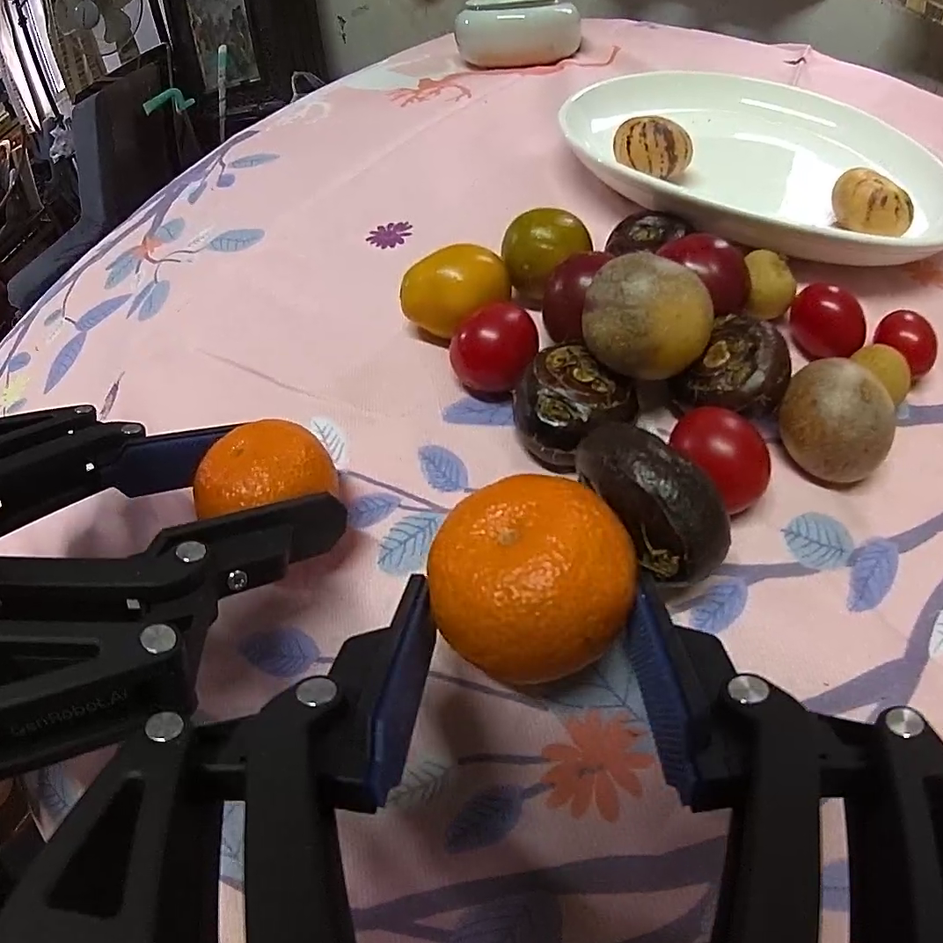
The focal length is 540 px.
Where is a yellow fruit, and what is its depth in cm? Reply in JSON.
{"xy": [455, 288], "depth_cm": 18.9}
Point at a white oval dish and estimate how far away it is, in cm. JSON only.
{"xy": [763, 142], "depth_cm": 30.6}
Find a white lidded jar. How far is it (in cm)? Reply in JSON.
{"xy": [518, 27], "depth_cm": 42.4}
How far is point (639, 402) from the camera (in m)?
0.184
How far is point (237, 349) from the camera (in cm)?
22.1
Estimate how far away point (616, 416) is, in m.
0.161
